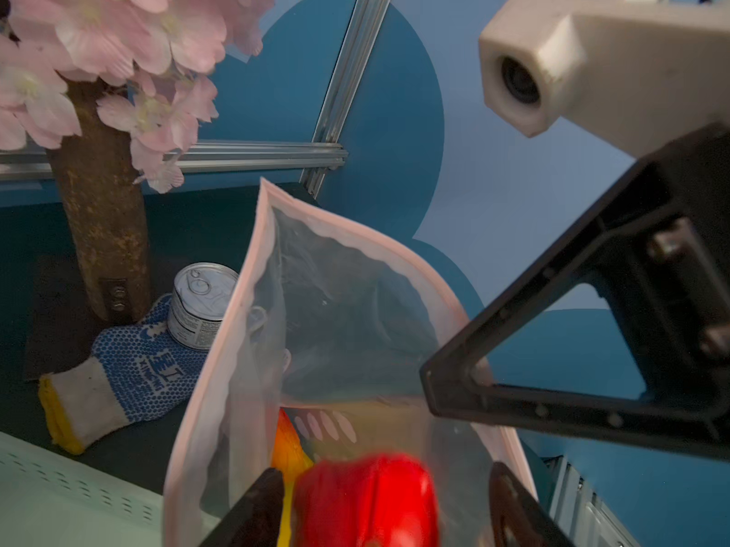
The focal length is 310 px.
[request] If the gripper shifted slightly right, as seen from its camera, would its distance to the tin can near (205,303) become smaller or larger?
[reply] larger
[request] Gripper shoves the blue-dotted glove near (129,374) sideways, camera view: which way does it go, left or right?
[reply] left
